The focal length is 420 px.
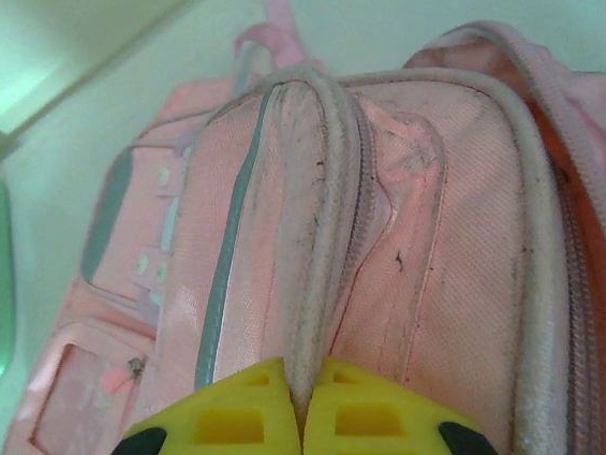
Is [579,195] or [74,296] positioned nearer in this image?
[579,195]

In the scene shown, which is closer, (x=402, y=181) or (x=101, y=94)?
(x=402, y=181)

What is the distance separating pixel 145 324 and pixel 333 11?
327 mm

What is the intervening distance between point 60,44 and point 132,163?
8.52 inches

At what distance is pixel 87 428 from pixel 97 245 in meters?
0.136

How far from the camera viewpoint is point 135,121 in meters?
0.428

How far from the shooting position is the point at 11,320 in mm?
389

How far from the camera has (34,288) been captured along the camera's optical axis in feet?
1.306

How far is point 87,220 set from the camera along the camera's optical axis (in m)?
0.405

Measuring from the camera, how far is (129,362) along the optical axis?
0.980 feet

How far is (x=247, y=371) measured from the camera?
0.083 m

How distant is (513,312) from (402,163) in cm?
4.3

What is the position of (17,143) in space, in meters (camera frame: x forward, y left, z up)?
(0.472, 0.327, 0.096)

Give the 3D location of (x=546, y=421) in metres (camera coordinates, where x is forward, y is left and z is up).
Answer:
(0.076, -0.044, -0.035)

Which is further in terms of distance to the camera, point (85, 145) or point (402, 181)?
point (85, 145)

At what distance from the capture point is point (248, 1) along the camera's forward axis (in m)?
0.437

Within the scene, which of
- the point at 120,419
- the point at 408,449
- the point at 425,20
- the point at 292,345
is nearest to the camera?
the point at 408,449

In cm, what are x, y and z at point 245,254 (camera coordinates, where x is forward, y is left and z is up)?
(11.4, 1.6, -0.7)

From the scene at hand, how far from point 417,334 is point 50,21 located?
49.9cm

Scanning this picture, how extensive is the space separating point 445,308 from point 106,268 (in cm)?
29.5

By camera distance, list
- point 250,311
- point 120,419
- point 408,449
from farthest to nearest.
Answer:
point 120,419
point 250,311
point 408,449

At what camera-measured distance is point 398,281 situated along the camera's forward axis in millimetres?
101

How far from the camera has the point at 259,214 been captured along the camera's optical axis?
115mm
